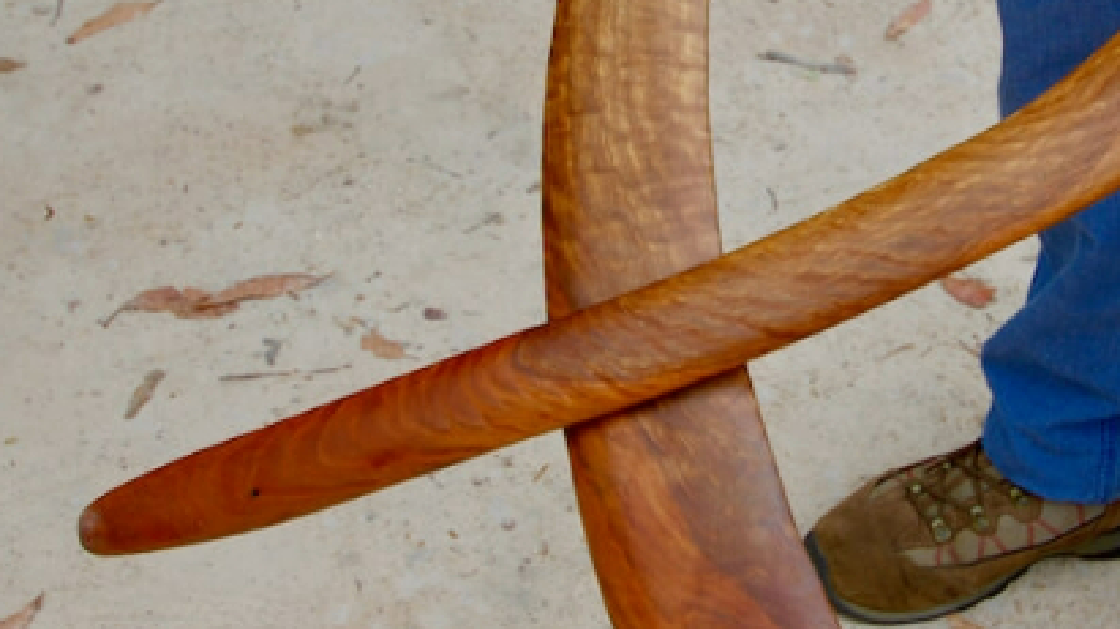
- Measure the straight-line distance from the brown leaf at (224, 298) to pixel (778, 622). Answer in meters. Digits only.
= 1.00
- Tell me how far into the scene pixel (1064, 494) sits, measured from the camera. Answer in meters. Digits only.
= 1.88
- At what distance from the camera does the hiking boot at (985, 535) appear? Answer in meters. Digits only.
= 1.89
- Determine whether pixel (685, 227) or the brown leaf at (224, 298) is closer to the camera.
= pixel (685, 227)
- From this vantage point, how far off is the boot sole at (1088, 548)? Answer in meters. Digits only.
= 1.92
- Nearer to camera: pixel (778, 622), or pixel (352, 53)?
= pixel (778, 622)
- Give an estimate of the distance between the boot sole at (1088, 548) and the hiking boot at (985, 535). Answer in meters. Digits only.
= 0.08
